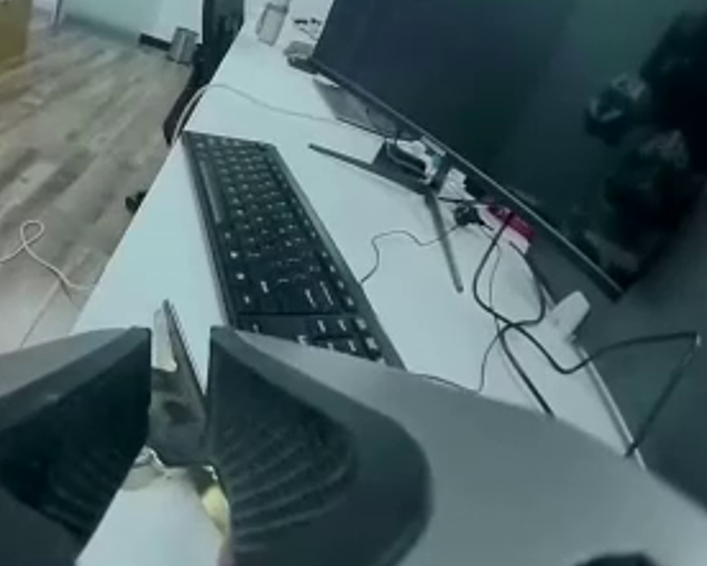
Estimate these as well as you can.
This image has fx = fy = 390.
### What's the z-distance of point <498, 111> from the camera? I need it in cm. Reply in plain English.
The distance between the lens and point <498, 111> is 49.8 cm.

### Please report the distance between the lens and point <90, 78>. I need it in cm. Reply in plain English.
The range from the camera to point <90, 78> is 184.7 cm.

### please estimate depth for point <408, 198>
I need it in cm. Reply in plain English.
Point <408, 198> appears at a camera distance of 66.6 cm.

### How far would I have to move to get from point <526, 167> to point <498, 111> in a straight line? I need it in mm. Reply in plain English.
Point <498, 111> lies at a distance from point <526, 167> of about 80 mm.

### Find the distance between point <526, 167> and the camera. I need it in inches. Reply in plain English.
The range from the camera to point <526, 167> is 19.7 in.

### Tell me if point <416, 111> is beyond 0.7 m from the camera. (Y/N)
N

